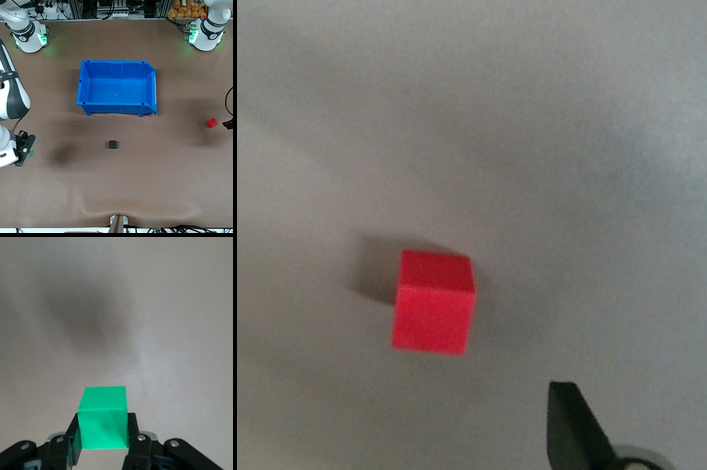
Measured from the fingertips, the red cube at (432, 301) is eight centimetres away.
